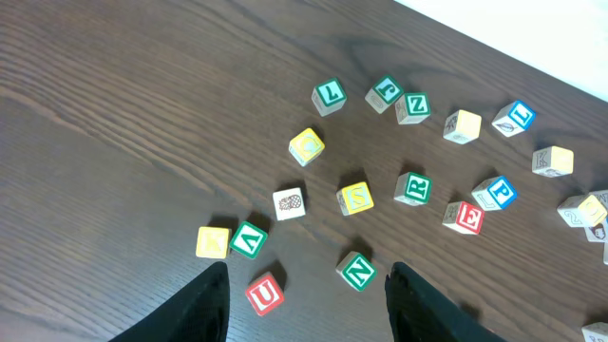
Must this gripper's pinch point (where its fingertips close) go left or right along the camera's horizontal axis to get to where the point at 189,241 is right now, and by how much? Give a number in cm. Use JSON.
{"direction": "left", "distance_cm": 12.9}

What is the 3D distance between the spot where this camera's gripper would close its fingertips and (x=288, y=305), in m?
0.272

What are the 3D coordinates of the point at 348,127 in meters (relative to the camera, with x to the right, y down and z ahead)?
(0.053, -0.055, 0.391)

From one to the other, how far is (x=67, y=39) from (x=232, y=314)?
384mm

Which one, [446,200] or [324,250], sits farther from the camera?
[446,200]

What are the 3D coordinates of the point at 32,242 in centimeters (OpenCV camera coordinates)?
(-29.1, 7.6, 32.5)

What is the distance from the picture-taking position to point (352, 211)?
341 mm

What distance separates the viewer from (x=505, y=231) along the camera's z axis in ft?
1.270

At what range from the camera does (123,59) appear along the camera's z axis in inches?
14.84

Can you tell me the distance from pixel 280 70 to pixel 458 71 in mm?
246

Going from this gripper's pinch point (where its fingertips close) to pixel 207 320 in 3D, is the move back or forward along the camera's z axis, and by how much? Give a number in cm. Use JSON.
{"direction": "back", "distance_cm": 1.8}

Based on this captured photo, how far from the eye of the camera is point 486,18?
0.408 meters

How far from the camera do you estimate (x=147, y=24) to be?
1.279ft

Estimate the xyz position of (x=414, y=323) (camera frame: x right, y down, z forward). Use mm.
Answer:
(26, 37, 74)

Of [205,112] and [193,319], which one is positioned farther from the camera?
[205,112]

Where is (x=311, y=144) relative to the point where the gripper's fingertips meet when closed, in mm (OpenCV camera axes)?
(6, -63, 253)

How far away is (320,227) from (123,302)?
0.742 ft

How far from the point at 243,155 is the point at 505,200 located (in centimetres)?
31.5

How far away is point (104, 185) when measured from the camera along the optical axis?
344mm

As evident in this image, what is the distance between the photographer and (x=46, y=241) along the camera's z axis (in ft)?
1.071

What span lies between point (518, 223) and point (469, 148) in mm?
112

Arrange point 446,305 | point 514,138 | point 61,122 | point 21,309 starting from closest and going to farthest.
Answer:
point 446,305 → point 21,309 → point 61,122 → point 514,138

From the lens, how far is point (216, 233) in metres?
0.319

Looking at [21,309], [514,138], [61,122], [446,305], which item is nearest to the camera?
[446,305]

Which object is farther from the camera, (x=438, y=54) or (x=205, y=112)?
(x=438, y=54)

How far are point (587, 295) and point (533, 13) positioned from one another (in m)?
0.357

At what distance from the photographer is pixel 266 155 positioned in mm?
372
